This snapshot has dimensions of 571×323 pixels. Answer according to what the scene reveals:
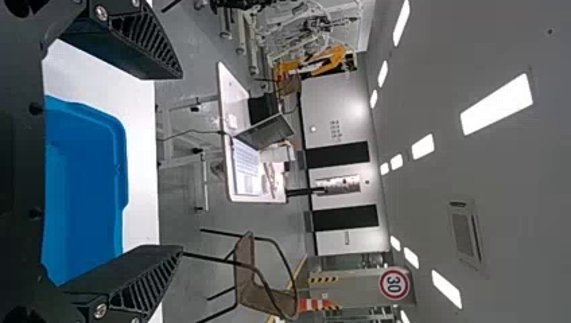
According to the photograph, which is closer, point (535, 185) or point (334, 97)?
point (535, 185)

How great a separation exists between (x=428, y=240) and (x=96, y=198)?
19.849 feet

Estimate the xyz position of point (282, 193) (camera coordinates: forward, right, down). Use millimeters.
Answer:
(2135, -58, 241)

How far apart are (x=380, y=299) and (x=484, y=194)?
5169 mm

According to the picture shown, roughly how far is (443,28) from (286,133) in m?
3.435

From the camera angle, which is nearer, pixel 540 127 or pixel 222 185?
pixel 540 127

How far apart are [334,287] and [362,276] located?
2.602 feet

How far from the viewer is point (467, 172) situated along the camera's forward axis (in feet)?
11.912

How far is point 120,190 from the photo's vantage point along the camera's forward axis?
39.2cm

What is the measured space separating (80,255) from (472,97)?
383.8 centimetres

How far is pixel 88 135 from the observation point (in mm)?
386

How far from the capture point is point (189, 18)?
2647 millimetres

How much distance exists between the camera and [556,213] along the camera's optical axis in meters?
2.247

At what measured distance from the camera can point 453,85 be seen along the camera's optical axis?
12.290 ft

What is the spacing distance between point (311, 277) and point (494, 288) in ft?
17.012

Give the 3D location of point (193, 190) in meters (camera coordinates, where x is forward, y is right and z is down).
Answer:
(2.321, -0.769, 0.242)

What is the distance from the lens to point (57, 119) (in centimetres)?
33.2

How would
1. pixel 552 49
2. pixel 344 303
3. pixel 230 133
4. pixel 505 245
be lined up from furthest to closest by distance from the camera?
pixel 344 303 → pixel 505 245 → pixel 552 49 → pixel 230 133

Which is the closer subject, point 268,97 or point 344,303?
point 268,97

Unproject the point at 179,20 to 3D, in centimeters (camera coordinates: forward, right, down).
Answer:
(246.8, -93.7, -118.5)

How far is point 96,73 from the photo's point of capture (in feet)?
1.536

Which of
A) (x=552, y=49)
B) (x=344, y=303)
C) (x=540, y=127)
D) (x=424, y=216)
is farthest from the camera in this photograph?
(x=344, y=303)

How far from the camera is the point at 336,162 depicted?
8568 millimetres
